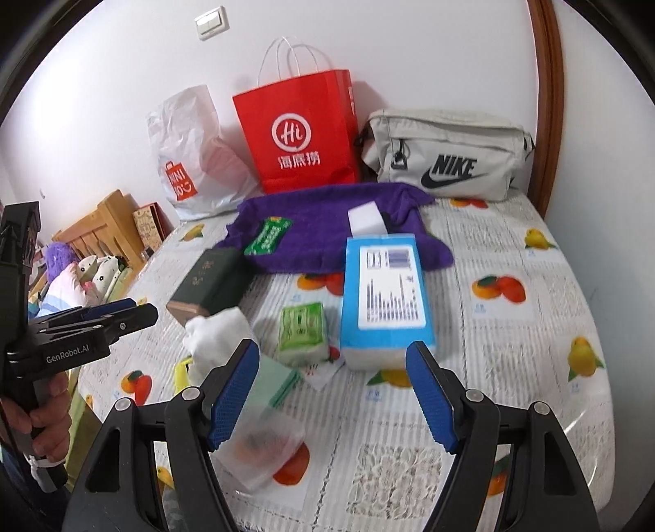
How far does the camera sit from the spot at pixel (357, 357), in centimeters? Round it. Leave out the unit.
23

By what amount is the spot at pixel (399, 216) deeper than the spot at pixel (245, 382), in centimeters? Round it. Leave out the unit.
31

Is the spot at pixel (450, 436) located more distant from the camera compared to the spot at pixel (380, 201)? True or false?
false

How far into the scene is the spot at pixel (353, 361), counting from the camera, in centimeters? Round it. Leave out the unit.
24

